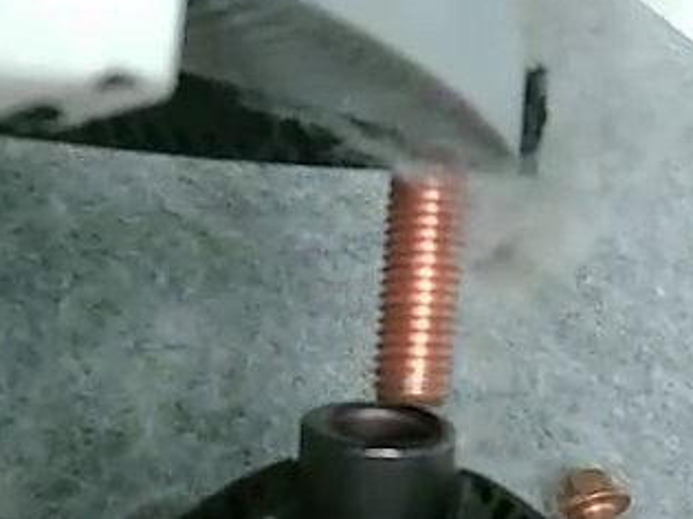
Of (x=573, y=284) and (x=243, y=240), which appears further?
(x=573, y=284)

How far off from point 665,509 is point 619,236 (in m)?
0.111

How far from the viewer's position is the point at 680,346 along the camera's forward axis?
29.8 centimetres

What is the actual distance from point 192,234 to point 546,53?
20.4 centimetres

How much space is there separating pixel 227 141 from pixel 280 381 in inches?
4.90

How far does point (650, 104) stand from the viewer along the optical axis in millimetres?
408

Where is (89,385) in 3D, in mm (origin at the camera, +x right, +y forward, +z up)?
(-56, 223, -28)

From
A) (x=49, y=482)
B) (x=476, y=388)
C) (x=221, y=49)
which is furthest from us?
(x=476, y=388)

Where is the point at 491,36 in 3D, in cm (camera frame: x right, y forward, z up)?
(1.3, 8.6, 1.9)

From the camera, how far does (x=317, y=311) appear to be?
261 mm

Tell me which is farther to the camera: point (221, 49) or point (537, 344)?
point (537, 344)

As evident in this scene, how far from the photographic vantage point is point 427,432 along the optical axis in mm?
118

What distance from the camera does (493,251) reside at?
0.302 m

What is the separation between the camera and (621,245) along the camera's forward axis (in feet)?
1.074

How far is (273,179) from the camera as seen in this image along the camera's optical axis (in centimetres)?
29.4

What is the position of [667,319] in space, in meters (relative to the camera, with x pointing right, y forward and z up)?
(0.101, 0.306, -0.019)

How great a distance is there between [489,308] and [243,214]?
7.5 centimetres

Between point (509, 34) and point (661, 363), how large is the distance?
221 mm

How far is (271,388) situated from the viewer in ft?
0.779

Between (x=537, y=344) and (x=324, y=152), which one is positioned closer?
(x=324, y=152)

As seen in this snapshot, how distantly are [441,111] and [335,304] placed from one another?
0.179 metres

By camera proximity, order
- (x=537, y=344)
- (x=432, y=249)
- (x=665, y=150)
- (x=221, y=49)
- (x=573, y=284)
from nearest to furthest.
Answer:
(x=221, y=49) → (x=432, y=249) → (x=537, y=344) → (x=573, y=284) → (x=665, y=150)

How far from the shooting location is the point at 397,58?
2.96 inches
